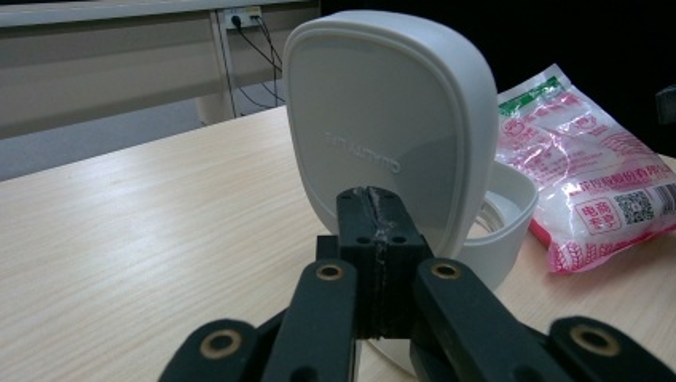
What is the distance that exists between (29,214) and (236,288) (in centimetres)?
23.4

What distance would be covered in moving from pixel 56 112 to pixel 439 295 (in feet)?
5.87

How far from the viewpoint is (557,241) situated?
0.24 m

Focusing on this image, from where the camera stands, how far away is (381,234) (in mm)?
86

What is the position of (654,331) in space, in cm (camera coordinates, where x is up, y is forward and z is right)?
(-8.7, 21.4, 19.6)

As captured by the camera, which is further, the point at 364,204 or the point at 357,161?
the point at 357,161

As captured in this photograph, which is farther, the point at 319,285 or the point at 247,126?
the point at 247,126

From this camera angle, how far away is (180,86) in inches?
64.15

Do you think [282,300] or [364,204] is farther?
[282,300]

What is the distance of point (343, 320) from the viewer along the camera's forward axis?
0.189ft

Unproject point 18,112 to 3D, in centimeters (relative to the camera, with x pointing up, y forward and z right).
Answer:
(30.1, 130.3, -121.3)

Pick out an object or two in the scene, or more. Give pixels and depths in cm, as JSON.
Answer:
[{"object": "pink bag", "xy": [589, 167], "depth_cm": 26.3}]

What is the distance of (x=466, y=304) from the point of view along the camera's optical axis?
0.204 feet

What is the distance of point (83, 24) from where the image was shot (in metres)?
1.32

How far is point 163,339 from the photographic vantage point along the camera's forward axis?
8.36 inches

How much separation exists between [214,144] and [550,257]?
38.5 cm

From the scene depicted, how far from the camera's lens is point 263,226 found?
0.30 m

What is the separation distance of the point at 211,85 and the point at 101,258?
1581 mm
